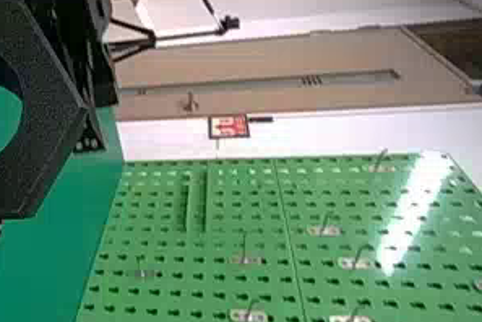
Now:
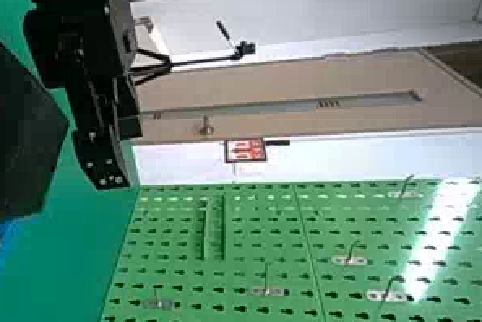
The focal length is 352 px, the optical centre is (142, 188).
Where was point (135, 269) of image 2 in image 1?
[119, 241]
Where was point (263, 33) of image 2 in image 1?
[249, 9]
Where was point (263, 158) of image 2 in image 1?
[246, 134]
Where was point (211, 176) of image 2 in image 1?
[195, 151]
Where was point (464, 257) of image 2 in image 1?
[429, 227]
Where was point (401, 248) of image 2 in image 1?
[372, 218]
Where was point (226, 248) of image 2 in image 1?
[207, 220]
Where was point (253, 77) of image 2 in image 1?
[238, 53]
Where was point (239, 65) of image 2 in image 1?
[223, 41]
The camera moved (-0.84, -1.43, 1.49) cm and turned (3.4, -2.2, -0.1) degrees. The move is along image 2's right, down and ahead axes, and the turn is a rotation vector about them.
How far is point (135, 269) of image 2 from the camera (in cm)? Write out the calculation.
Same point in image 1: (119, 241)
Lens distortion: small
With the camera's turn undone = (119, 241) rotated by (-3.4, 2.2, 0.1) degrees = (132, 262)
Disparity in y = 262 - 269 = -7 px, too small to triangulate
Depth by eye ~ 93.8 cm
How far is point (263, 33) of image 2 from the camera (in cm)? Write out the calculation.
Same point in image 1: (249, 9)
Lens distortion: small
With the camera's turn undone = (249, 9) rotated by (-3.4, 2.2, 0.1) degrees = (261, 33)
Disparity in x = 261 - 263 = -2 px, too small to triangulate
Depth by eye ~ 275.0 cm
